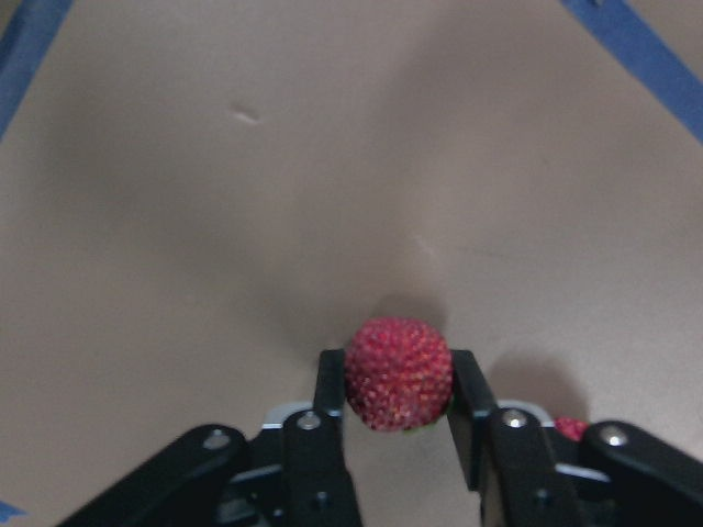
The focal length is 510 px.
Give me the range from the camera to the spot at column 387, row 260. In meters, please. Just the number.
0.146

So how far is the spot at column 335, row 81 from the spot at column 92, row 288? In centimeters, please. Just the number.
8.9

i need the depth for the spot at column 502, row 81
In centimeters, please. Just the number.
12.9

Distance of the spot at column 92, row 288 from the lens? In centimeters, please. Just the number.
14.5

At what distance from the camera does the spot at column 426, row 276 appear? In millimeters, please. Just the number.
148

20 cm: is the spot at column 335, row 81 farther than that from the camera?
no

